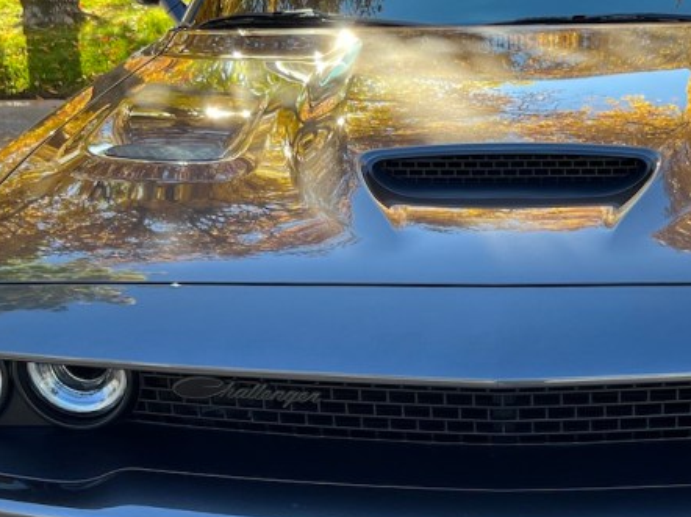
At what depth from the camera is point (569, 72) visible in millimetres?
2340

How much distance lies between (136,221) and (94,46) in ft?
18.4

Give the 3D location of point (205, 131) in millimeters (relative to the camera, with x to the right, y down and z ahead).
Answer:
(-249, -226, 2247)

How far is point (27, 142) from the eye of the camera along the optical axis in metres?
2.41

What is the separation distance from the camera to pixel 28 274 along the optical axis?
5.99 ft

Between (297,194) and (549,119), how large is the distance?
470 mm

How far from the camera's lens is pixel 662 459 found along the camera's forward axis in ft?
5.40

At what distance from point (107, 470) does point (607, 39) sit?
143 centimetres

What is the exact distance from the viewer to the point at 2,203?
208cm

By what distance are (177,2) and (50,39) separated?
4.14 m

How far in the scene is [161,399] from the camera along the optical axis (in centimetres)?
184

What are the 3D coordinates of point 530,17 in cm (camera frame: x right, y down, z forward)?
(42, -55, 277)

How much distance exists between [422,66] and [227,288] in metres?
0.90

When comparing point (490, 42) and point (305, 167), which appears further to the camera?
point (490, 42)

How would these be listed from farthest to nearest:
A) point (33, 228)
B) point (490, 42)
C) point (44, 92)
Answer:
point (44, 92) → point (490, 42) → point (33, 228)

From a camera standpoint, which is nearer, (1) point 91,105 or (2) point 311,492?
(2) point 311,492

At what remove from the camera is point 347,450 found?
1.74 metres

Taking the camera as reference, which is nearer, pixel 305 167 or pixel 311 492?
pixel 311 492

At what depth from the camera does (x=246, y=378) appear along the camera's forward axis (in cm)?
166

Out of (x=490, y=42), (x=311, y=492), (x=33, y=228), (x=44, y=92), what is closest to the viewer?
(x=311, y=492)

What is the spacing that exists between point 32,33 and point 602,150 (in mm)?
6230

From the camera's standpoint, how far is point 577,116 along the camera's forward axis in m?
2.09

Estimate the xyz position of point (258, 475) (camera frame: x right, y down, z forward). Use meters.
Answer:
(-0.12, 0.31, 1.71)
